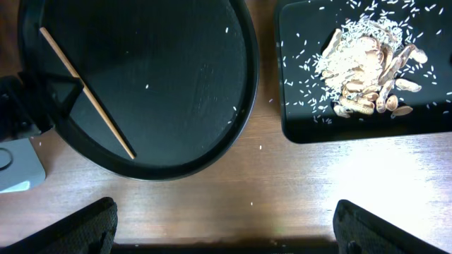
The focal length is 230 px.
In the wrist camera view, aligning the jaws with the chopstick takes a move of 278 mm left and 59 mm up.
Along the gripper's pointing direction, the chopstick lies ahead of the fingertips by 304 mm.
